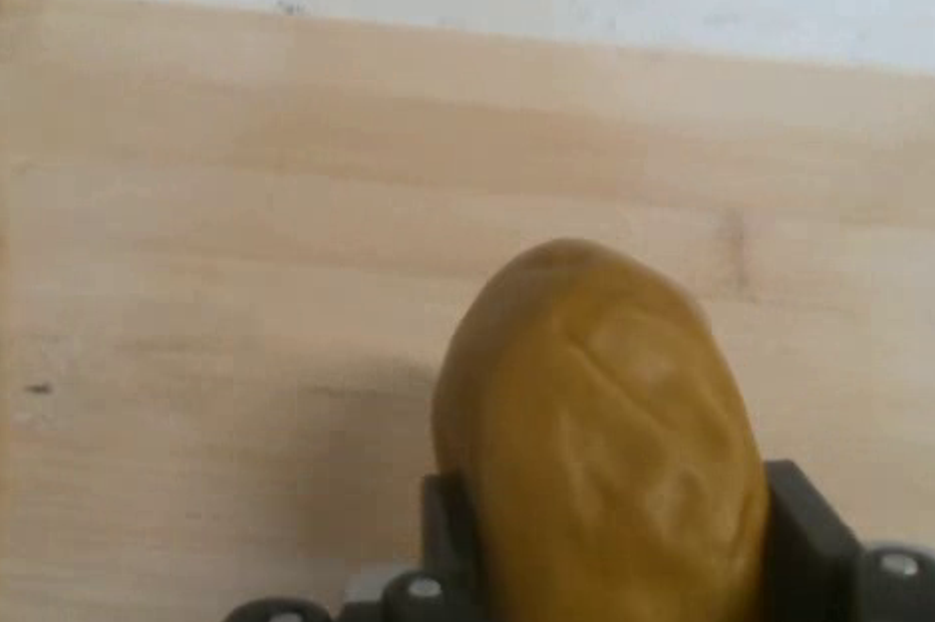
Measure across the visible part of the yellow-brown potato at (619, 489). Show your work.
True span ≈ 4.2 cm
Edge pixels: (485, 547), (751, 433)
Span in the image = sqrt((751 - 485)^2 + (547 - 433)^2) = 289 px
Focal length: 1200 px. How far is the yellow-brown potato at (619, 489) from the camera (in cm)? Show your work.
Depth = focal length * true span / span in the image = 1200 * 4.2 / 289 = 17.4 cm
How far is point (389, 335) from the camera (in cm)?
27.9
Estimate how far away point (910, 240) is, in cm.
29.6
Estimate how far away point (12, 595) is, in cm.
25.5
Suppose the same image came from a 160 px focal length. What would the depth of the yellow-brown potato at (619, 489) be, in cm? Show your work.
Depth = focal length * true span / span in the image = 160 * 4.2 / 289 = 2.3 cm
